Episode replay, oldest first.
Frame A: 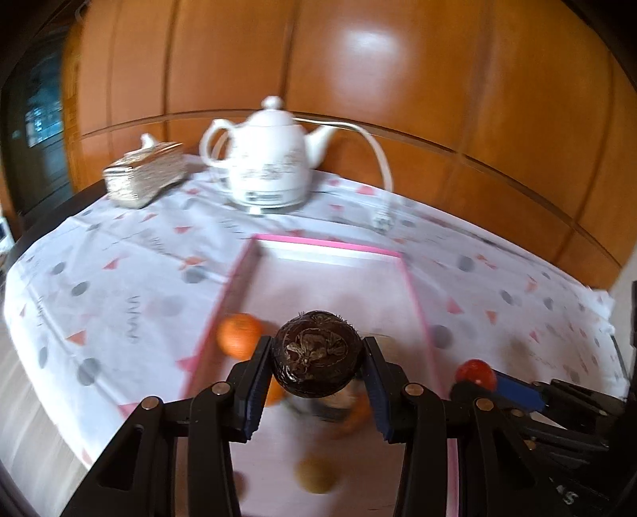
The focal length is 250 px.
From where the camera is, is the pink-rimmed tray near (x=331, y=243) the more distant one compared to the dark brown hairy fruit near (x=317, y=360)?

Yep

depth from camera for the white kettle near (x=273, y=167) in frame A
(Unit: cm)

34.4 centimeters

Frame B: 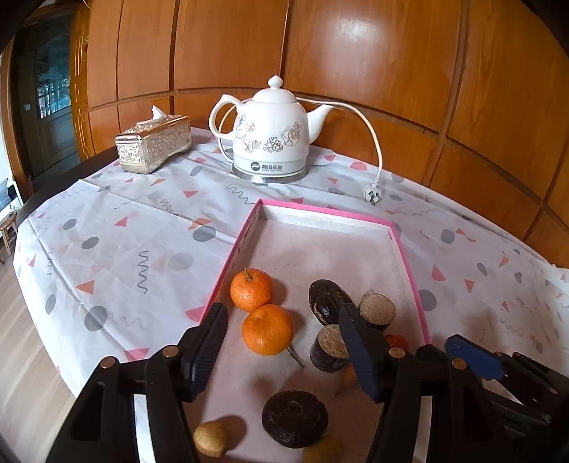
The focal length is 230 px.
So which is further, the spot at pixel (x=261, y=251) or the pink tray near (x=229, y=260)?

The spot at pixel (x=261, y=251)

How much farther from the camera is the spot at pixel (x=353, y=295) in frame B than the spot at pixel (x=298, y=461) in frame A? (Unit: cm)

8.6 centimeters

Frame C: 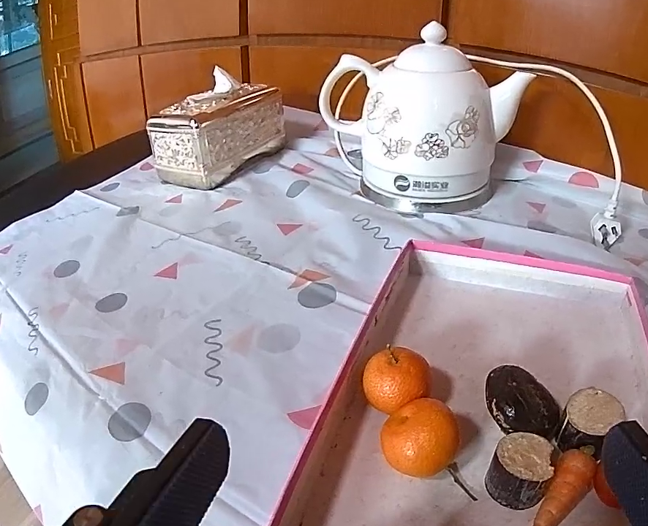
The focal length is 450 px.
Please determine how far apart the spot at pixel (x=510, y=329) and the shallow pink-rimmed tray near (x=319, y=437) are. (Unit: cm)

16.4 centimeters

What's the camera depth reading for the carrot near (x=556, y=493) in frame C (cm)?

17.3 centimeters

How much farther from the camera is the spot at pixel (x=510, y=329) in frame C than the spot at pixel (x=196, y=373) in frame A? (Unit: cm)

14.3 centimeters

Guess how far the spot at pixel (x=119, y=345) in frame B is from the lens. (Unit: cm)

14.2 centimeters

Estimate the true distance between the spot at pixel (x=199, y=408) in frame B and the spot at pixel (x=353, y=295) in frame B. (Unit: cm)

17.8 centimeters

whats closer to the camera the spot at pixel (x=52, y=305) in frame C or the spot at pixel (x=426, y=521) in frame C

The spot at pixel (x=426, y=521) in frame C

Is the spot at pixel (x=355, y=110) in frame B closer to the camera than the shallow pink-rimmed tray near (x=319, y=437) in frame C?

Nope

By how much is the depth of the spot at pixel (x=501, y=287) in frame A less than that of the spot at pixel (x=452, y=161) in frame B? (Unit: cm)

6.3 centimeters

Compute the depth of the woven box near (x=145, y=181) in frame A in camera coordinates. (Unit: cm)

37.3 centimeters

